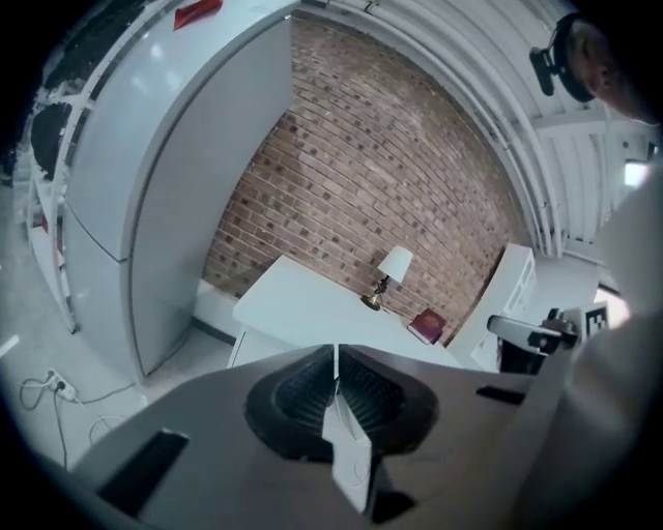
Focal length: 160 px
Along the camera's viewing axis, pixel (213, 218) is 61.5 centimetres out.
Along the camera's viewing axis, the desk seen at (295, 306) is 45.3 centimetres out.
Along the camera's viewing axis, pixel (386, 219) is 88.5 centimetres out.
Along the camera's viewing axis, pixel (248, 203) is 74.3 centimetres out.
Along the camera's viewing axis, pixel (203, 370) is 62.5 centimetres out.
